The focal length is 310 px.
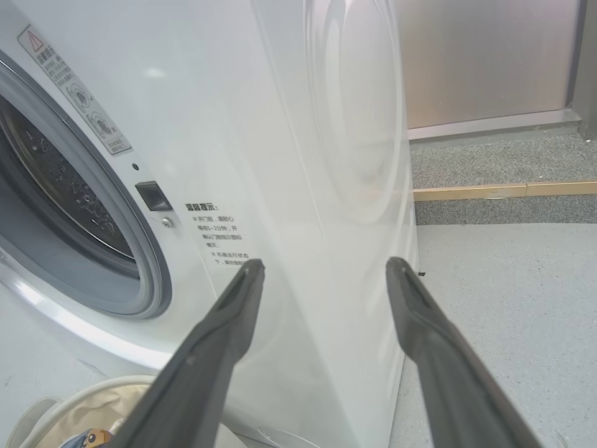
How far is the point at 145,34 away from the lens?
132 millimetres

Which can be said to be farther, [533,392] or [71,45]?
[533,392]

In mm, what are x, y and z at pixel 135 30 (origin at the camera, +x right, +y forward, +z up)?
(-70, 133, 83)

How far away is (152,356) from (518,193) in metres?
0.856

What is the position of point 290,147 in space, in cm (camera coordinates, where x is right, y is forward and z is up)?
(-0.5, 18.5, 4.6)

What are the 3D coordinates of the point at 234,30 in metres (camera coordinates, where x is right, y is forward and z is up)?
(-0.030, 0.141, 0.090)

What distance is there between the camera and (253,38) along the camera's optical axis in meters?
0.151

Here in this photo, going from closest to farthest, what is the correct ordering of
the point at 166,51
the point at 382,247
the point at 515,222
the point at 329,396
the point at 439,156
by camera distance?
the point at 166,51 → the point at 329,396 → the point at 382,247 → the point at 515,222 → the point at 439,156

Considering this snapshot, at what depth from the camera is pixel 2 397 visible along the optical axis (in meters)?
0.791

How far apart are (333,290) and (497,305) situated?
523 millimetres

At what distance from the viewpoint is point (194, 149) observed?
159mm

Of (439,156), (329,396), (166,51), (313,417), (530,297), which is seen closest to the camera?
(166,51)

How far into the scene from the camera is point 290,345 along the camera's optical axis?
0.787 ft

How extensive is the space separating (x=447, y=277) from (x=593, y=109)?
63.7 centimetres

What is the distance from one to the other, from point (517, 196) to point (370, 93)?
0.633m

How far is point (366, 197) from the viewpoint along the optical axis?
1.045 ft

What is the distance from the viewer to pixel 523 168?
2.467 feet

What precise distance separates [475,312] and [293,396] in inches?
18.50

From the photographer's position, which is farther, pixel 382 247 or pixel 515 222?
pixel 515 222

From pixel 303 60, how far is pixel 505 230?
785 mm

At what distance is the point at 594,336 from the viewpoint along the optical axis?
1.575ft

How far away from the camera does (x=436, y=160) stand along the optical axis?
0.893m
